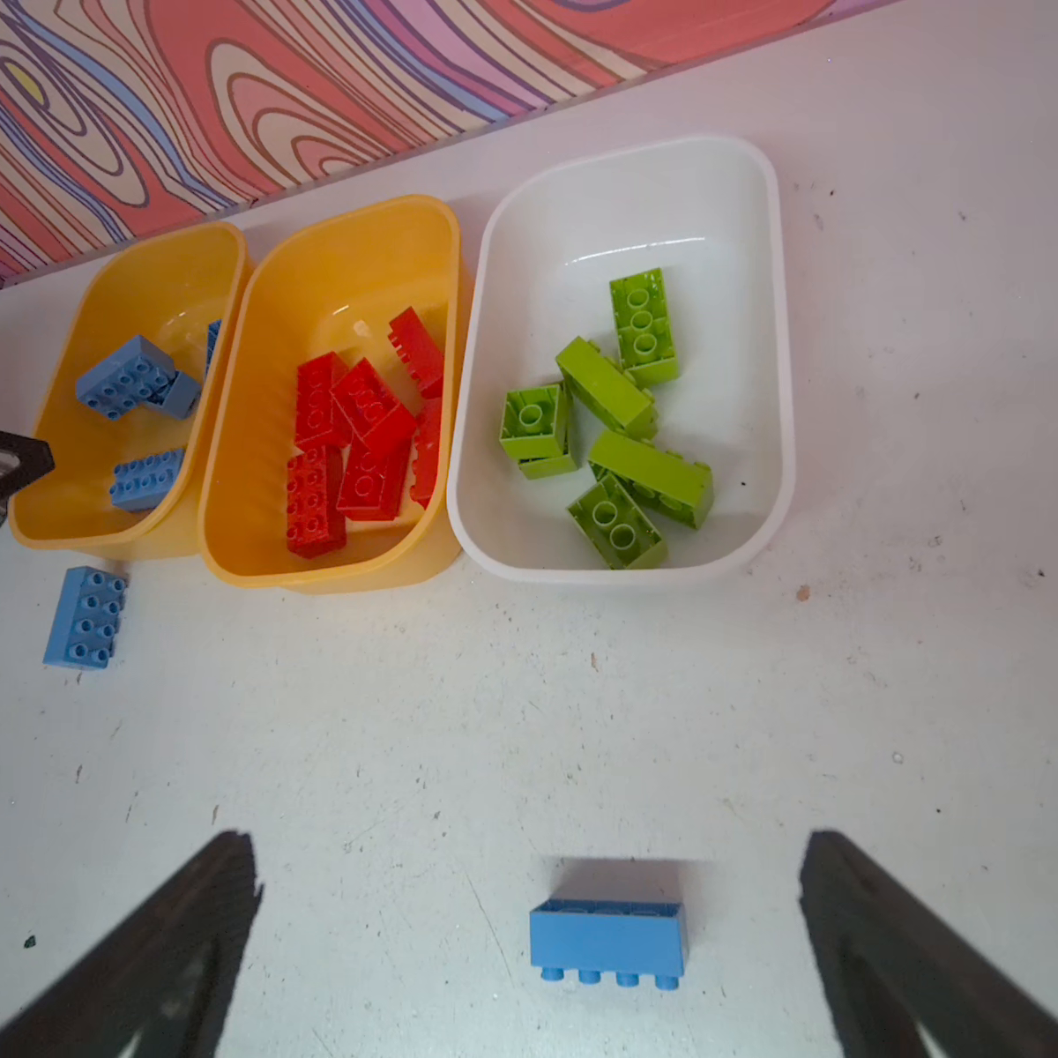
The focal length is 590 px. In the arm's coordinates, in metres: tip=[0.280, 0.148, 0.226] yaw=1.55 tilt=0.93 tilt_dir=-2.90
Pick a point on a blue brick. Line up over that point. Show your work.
Blue brick: at (598, 938)
Going straight down, the gripper lands at: (667, 823)
Gap right in the picture ≈ -0.029 m
Gap up in the picture ≈ -0.040 m
Picture right, in the arm's axes = (cos(yaw), sin(yaw)) = (cos(1.55), sin(1.55)) = (0.021, 1.000)
Picture up, in the arm's axes = (-sin(yaw), cos(yaw)) = (-1.000, 0.021)
Move = gap right × picture right + gap up × picture up = -0.029 × (0.021, 1.000) + (-0.040) × (-1.000, 0.021) = (0.039, -0.030) m
Target = tip + move = (0.280, 0.148) + (0.039, -0.030) = (0.319, 0.118) m
Length of the move = √(0.039² + (-0.030)²) = 0.049 m
Lined up to begin with (within 0.02 m)? 0.049 ≥ 0.02, so no
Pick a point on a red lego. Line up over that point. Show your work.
Red lego: at (316, 468)
Going straight down, the gripper lands at: (667, 823)
Gap right in the picture ≈ -0.204 m
Gap up in the picture ≈ 0.201 m
Picture right, in the arm's axes = (cos(yaw), sin(yaw)) = (cos(1.55), sin(1.55)) = (0.021, 1.000)
Picture up, in the arm's axes = (-sin(yaw), cos(yaw)) = (-1.000, 0.021)
Move = gap right × picture right + gap up × picture up = -0.204 × (0.021, 1.000) + 0.201 × (-1.000, 0.021) = (-0.205, -0.200) m
Target = tip + move = (0.280, 0.148) + (-0.205, -0.200) = (0.075, -0.052) m
Length of the move = √((-0.205)² + (-0.200)²) = 0.286 m
Lined up to begin with (within 0.02 m)? 0.286 ≥ 0.02, so no
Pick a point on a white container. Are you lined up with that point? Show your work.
White container: at (674, 207)
Going straight down, the gripper lands at: (667, 823)
Gap right in the picture ≈ 0.043 m
Gap up in the picture ≈ 0.325 m
Picture right, in the arm's axes = (cos(yaw), sin(yaw)) = (cos(1.55), sin(1.55)) = (0.021, 1.000)
Picture up, in the arm's axes = (-sin(yaw), cos(yaw)) = (-1.000, 0.021)
Move = gap right × picture right + gap up × picture up = 0.043 × (0.021, 1.000) + 0.325 × (-1.000, 0.021) = (-0.324, 0.050) m
Target = tip + move = (0.280, 0.148) + (-0.324, 0.050) = (-0.044, 0.198) m
Length of the move = √((-0.324)² + 0.050²) = 0.328 m
Lined up (within 0.02 m)? 0.328 ≥ 0.02, so no
